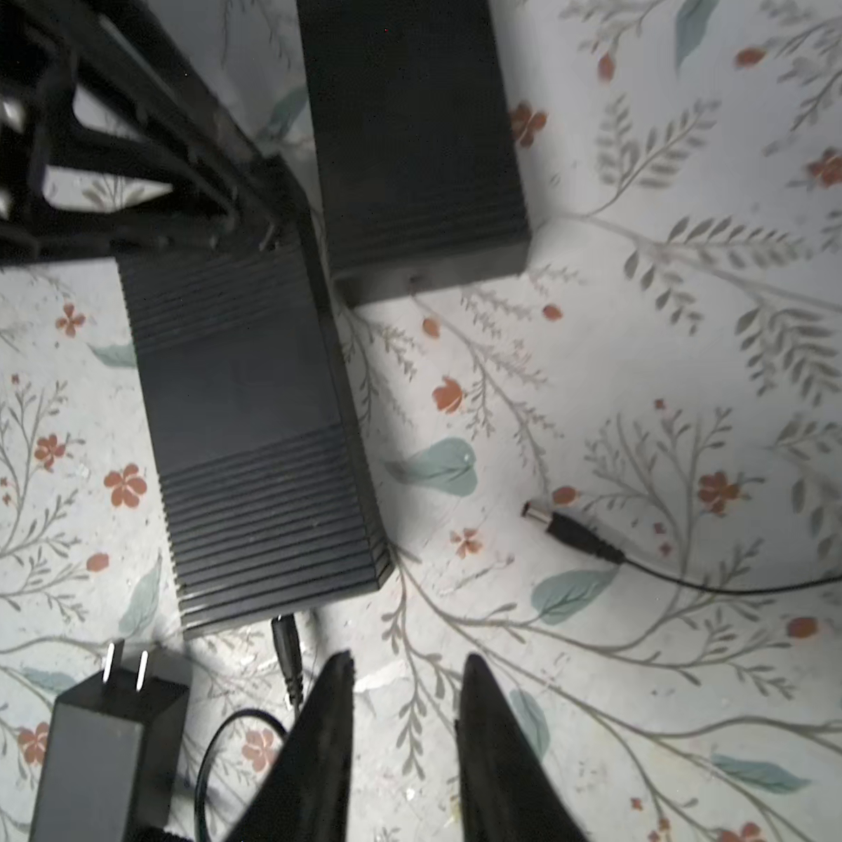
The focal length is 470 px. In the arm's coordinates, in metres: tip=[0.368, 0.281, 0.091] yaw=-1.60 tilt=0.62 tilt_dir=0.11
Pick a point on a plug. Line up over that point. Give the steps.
Plug: at (285, 640)
Where the gripper would land: (422, 594)
Offset right in the picture ≈ -0.047 m
Offset up in the picture ≈ -0.012 m
Picture right, in the arm's axes = (cos(yaw), sin(yaw)) = (cos(-1.60), sin(-1.60)) = (-0.029, -1.000)
Picture up, in the arm's axes = (-sin(yaw), cos(yaw)) = (1.000, -0.029)
Move = offset right × picture right + offset up × picture up = -0.047 × (-0.029, -1.000) + (-0.012) × (1.000, -0.029) = (-0.011, 0.047) m
New position = tip + move = (0.368, 0.281) + (-0.011, 0.047) = (0.357, 0.328) m
Distance to move = √((-0.011)² + 0.047²) = 0.048 m
Lined up to begin with (within 0.02 m)? 0.048 ≥ 0.02, so no
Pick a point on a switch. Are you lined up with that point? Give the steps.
Switch: at (252, 437)
Where the gripper would land: (422, 594)
Offset right in the picture ≈ -0.054 m
Offset up in the picture ≈ 0.050 m
Picture right, in the arm's axes = (cos(yaw), sin(yaw)) = (cos(-1.60), sin(-1.60)) = (-0.029, -1.000)
Picture up, in the arm's axes = (-sin(yaw), cos(yaw)) = (1.000, -0.029)
Move = offset right × picture right + offset up × picture up = -0.054 × (-0.029, -1.000) + 0.050 × (1.000, -0.029) = (0.052, 0.053) m
New position = tip + move = (0.368, 0.281) + (0.052, 0.053) = (0.420, 0.334) m
Distance to move = √(0.052² + 0.053²) = 0.074 m
Lined up (within 0.02 m)? 0.074 ≥ 0.02, so no
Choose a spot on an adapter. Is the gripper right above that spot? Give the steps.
Adapter: at (106, 758)
Where the gripper would land: (422, 594)
Offset right in the picture ≈ -0.100 m
Offset up in the picture ≈ -0.044 m
Picture right, in the arm's axes = (cos(yaw), sin(yaw)) = (cos(-1.60), sin(-1.60)) = (-0.029, -1.000)
Picture up, in the arm's axes = (-sin(yaw), cos(yaw)) = (1.000, -0.029)
Move = offset right × picture right + offset up × picture up = -0.100 × (-0.029, -1.000) + (-0.044) × (1.000, -0.029) = (-0.041, 0.101) m
New position = tip + move = (0.368, 0.281) + (-0.041, 0.101) = (0.327, 0.382) m
Distance to move = √((-0.041)² + 0.101²) = 0.109 m
Lined up (within 0.02 m)? 0.109 ≥ 0.02, so no
